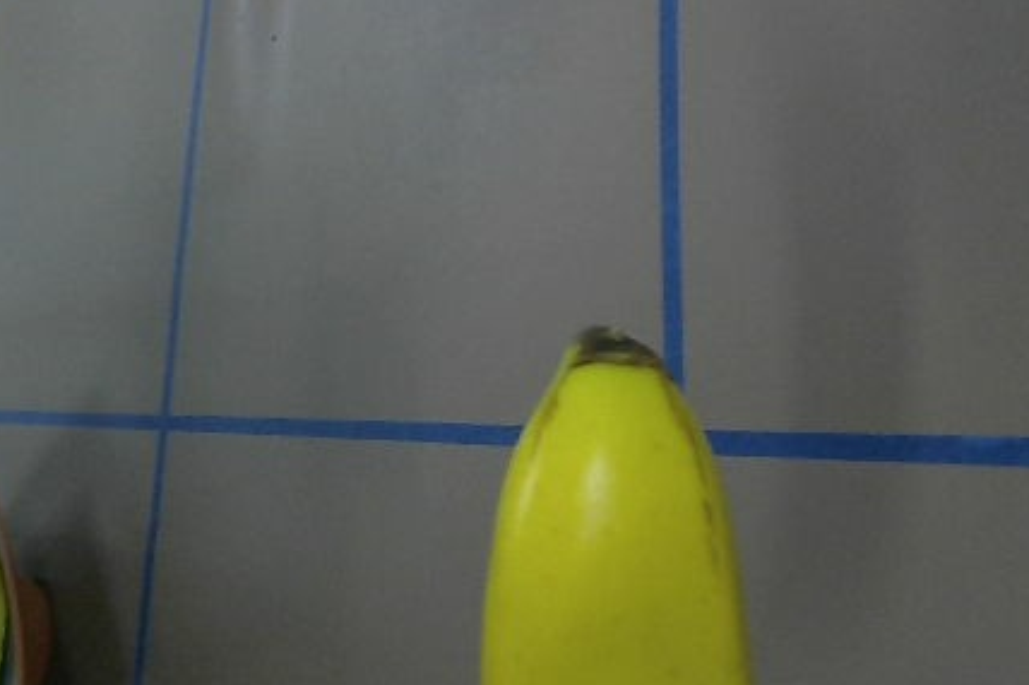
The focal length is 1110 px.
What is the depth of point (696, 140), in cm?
48.2
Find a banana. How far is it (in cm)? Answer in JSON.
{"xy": [611, 642], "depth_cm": 13.5}
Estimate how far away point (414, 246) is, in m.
0.591
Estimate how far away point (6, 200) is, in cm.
95.3
